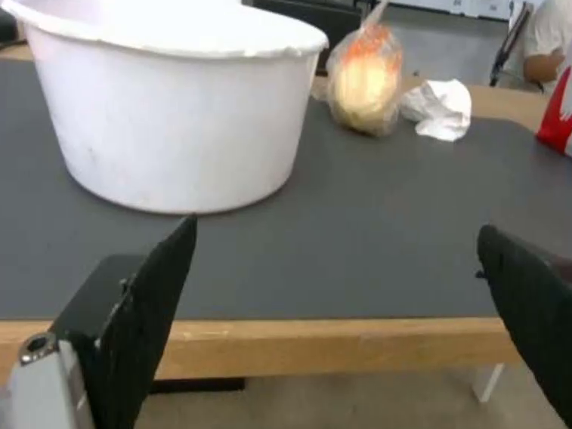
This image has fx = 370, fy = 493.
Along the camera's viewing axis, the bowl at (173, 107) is 20.2 centimeters out.
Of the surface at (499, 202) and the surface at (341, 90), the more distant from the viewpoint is the surface at (341, 90).
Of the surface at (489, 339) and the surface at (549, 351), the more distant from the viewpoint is the surface at (489, 339).
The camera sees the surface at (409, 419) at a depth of 116.5 centimeters.
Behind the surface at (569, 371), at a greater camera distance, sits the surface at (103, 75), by 11.5 centimeters.
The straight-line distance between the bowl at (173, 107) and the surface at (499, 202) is 28.5 centimeters.
